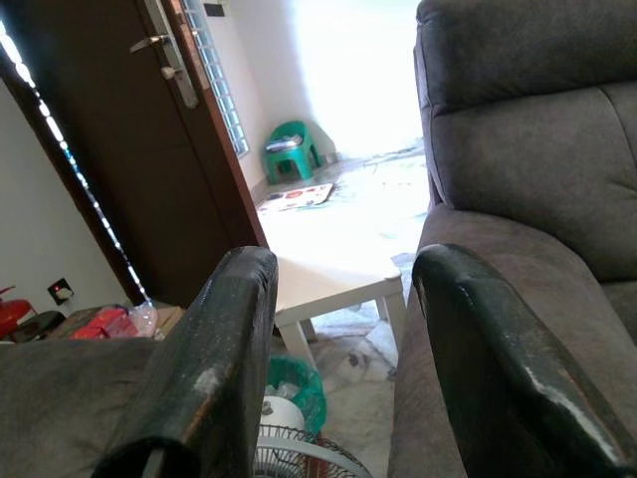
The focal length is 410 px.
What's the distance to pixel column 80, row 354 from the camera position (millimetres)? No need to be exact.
about 596 millimeters
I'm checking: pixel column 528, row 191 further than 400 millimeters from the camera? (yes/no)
yes
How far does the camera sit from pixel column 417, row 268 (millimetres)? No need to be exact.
about 106 millimeters
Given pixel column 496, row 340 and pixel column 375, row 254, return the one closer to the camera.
pixel column 496, row 340
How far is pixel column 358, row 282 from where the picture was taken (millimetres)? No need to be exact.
about 973 millimeters
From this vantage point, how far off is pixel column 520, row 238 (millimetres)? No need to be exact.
about 635 millimeters
